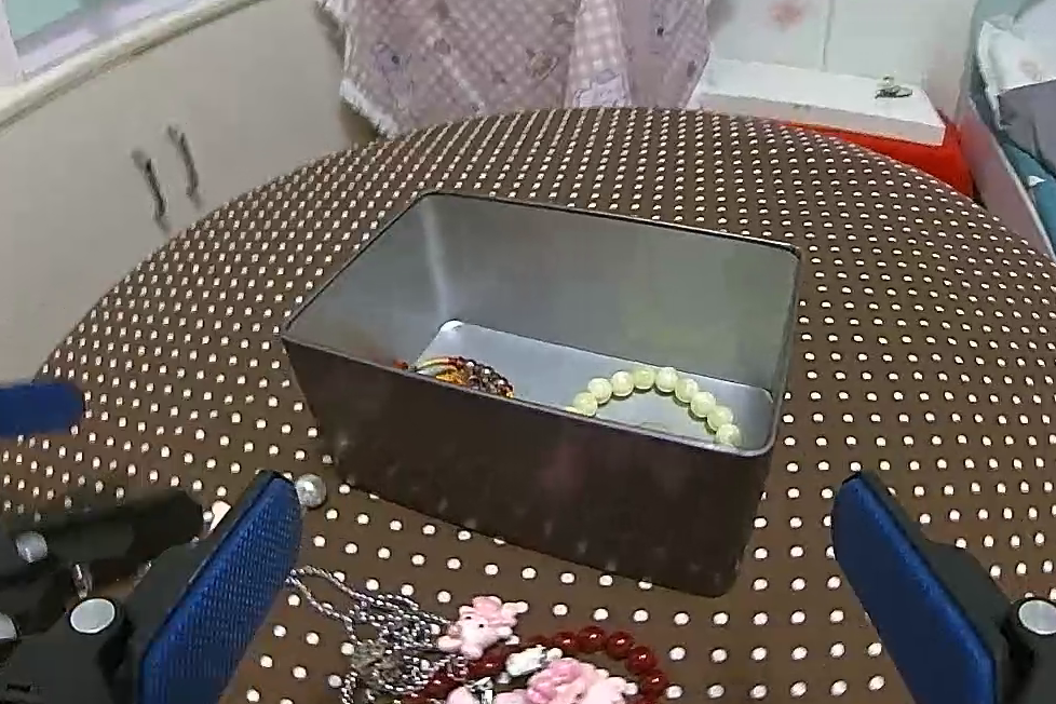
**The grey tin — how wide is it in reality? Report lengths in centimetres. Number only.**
11.5

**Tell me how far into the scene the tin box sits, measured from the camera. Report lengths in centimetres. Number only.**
16.0

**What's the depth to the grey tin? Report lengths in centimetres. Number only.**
25.5

